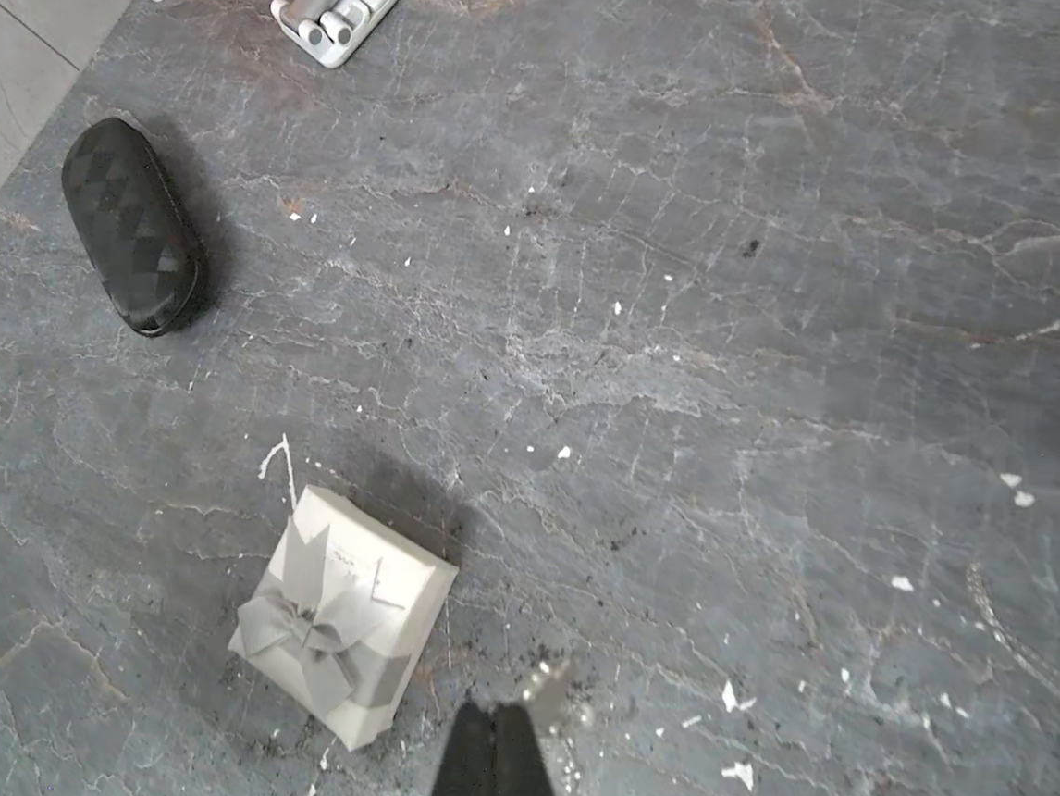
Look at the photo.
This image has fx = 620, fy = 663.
[INFO] the black case at 142,246 breadth: 6cm
[INFO] sensor-to-bow at 285,620 distance: 26cm
